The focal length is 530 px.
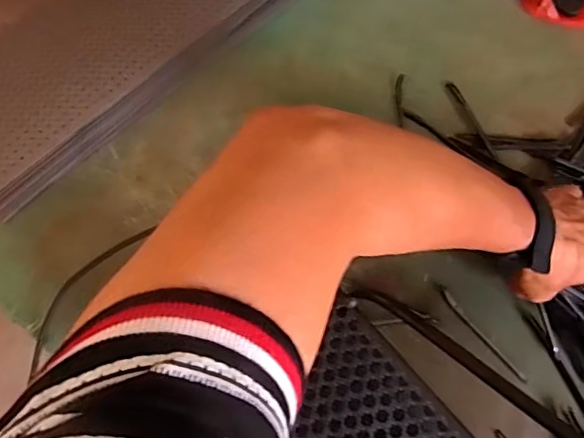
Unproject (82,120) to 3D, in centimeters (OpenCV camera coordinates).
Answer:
(-18.6, -8.9, 46.8)

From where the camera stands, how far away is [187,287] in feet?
0.527

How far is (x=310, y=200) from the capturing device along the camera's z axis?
0.198 m

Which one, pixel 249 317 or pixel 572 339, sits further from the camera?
pixel 572 339

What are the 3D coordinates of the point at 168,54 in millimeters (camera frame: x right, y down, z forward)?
(-117, -156, 494)

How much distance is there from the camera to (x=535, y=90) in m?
0.531

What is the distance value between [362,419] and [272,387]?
215mm

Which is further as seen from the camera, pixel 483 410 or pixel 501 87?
pixel 501 87

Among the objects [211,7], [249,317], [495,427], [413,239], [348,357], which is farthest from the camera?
[211,7]

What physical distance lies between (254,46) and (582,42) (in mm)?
344

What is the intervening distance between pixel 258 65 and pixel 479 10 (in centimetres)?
24.9

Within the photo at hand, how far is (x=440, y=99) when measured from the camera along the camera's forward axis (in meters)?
0.526

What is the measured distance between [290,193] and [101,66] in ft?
1.198

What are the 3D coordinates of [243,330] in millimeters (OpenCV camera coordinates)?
(-14, 32, 160)

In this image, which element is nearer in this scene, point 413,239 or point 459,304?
point 413,239

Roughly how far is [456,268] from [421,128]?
141mm

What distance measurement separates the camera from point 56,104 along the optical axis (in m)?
0.470

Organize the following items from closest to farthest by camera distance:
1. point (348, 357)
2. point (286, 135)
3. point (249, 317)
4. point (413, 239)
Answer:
point (249, 317)
point (286, 135)
point (413, 239)
point (348, 357)

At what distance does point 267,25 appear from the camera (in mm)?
543

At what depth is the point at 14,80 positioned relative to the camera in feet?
1.560

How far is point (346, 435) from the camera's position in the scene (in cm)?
35.2

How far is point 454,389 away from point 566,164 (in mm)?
233

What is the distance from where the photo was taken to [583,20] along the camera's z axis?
0.542 metres
